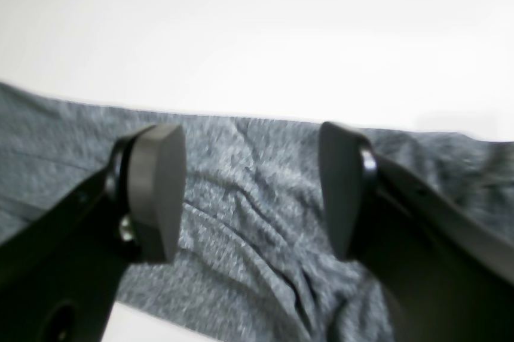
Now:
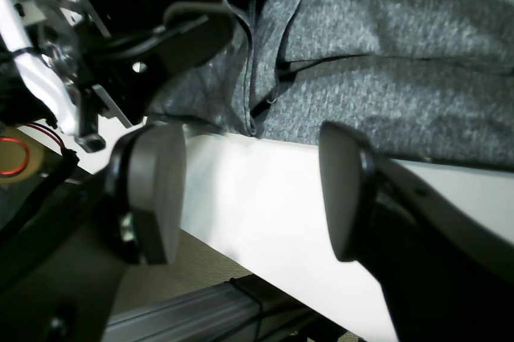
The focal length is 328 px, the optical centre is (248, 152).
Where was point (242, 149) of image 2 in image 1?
hidden
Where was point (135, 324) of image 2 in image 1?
out of view
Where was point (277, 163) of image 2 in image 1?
hidden
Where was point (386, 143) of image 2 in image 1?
[190, 322]
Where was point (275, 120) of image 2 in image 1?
hidden
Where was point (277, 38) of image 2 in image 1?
hidden
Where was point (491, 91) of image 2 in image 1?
[255, 301]
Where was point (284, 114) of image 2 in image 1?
hidden
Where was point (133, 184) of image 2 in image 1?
on the gripper
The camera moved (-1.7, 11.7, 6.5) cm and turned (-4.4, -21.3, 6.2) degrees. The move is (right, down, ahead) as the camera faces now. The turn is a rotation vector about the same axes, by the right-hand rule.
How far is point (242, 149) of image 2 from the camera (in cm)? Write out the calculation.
Match in image 1: hidden, so can't triangulate
Depth by eye ~ 26.9 cm
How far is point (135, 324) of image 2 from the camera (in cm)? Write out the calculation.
Match in image 1: out of view, so can't triangulate
Depth by eye ~ 29.0 cm
